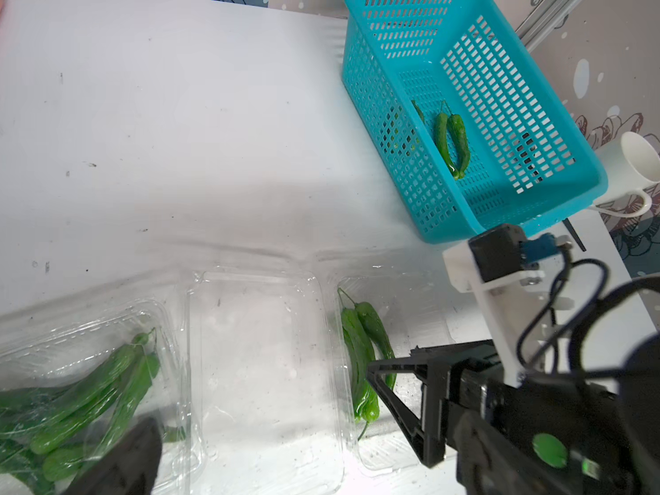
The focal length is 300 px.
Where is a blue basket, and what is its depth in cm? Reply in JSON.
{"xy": [431, 52], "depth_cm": 50.6}
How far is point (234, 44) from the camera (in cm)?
42.2
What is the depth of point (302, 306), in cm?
33.4
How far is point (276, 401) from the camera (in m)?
0.297
